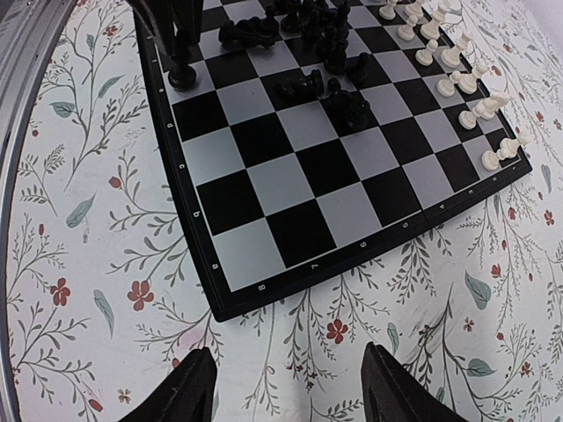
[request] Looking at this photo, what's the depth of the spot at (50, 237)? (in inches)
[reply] Looks like 6.6 inches.
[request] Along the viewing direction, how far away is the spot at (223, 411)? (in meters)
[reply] 0.152 meters.
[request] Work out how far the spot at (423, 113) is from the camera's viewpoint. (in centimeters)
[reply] Depth: 20.1 centimeters.
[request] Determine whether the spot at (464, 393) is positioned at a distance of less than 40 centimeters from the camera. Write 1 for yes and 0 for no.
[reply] 1
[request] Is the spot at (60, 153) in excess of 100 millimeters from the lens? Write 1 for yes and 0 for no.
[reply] 1
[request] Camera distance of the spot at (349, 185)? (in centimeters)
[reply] Roughly 18.0 centimeters.
